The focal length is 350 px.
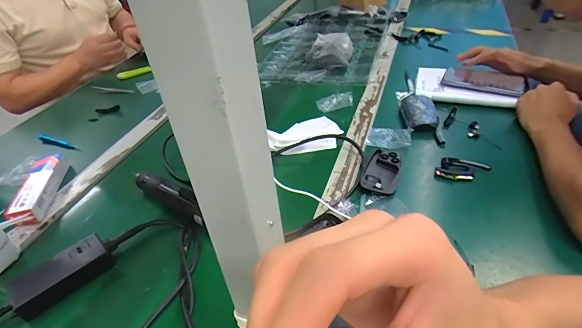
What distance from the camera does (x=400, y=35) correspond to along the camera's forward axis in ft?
3.475

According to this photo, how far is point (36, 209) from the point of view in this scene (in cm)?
55.6

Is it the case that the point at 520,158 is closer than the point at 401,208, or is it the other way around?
the point at 401,208

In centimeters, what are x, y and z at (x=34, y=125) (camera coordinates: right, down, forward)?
(-72.2, -10.9, 99.5)

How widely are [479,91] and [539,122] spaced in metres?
0.139

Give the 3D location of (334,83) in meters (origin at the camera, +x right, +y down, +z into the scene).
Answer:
(0.105, -0.190, 0.842)

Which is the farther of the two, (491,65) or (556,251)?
(491,65)

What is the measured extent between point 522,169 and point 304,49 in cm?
67.0

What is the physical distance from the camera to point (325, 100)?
795 millimetres

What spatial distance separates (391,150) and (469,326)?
0.495 meters

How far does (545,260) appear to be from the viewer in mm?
442

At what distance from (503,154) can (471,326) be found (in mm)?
536

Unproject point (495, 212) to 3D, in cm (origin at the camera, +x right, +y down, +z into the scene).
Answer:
(29.5, 7.0, 51.1)

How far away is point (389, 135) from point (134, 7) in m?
0.567

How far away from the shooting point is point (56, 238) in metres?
0.538

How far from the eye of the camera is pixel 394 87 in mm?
875

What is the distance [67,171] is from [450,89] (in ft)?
2.562

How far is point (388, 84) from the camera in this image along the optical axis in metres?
0.911

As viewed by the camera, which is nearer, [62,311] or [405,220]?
[405,220]

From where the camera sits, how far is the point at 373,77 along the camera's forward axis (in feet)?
2.800

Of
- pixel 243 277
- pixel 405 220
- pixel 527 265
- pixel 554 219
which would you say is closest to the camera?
pixel 405 220

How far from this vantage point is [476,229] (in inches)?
19.16

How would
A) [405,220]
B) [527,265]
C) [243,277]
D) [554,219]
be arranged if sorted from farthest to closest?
[554,219] > [527,265] > [243,277] > [405,220]
